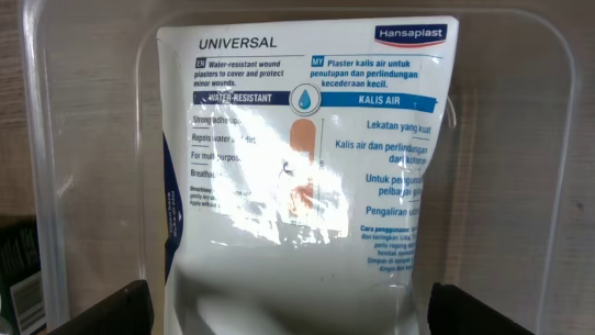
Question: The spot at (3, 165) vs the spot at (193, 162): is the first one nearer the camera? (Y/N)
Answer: N.

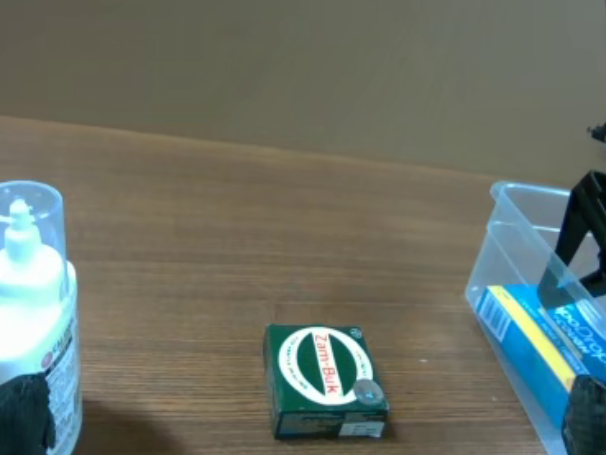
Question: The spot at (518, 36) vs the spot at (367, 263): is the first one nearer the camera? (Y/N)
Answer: N.

